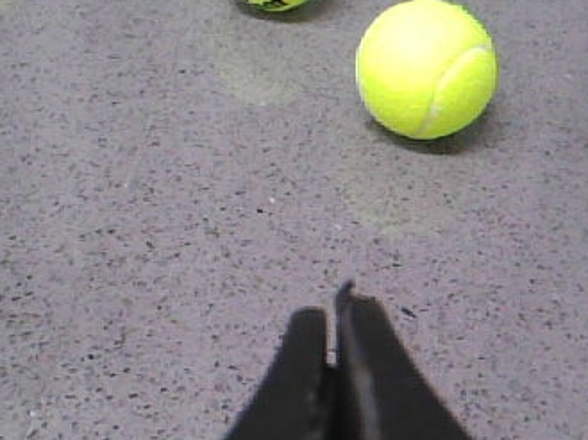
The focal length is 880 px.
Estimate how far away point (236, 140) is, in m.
0.409
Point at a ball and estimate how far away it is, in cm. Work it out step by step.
Pixel: (424, 58)
Endpoints: (356, 68), (497, 68)
Span in the image = 497 − 356 = 141 px
Real span ≈ 6.5 cm
Depth = focal length × real span / span in the image = 880 × 6.5 / 141 = 40.6 cm
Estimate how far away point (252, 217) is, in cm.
36.7
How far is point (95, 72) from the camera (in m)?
0.443
